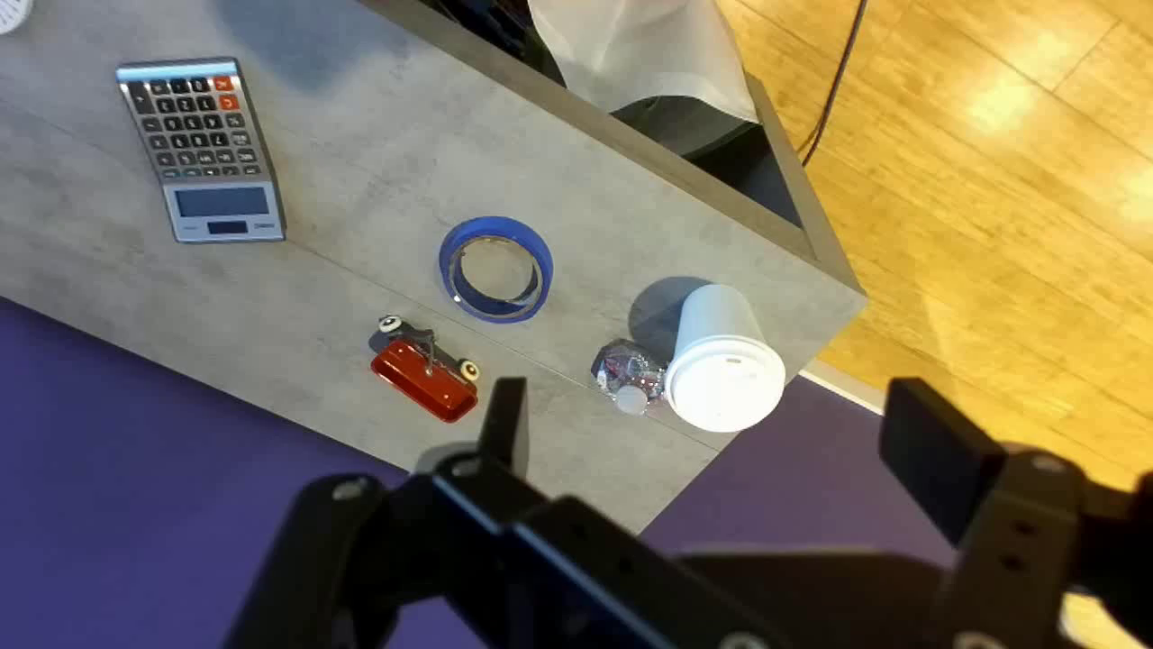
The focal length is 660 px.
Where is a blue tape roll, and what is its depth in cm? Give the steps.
Position in the image: (494, 309)
Edge pixels: (440, 269), (552, 269)
Size in the image = 552 − 440 = 112 px
Actual size ≈ 9.7 cm
Depth = focal length × actual size ÷ size in the image = 660 × 9.7 ÷ 112 = 57.2 cm
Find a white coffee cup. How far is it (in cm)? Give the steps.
Position in the image: (726, 368)
Edge pixels: (675, 347), (785, 375)
Size in the image = √((785 − 675)² + (375 − 347)²) = 114 px
Actual size ≈ 8.3 cm
Depth = focal length × actual size ÷ size in the image = 660 × 8.3 ÷ 114 = 48.1 cm
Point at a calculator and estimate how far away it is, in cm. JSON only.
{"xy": [186, 95], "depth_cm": 51.7}
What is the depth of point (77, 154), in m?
0.57
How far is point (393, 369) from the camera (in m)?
0.60
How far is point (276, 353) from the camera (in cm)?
67.1
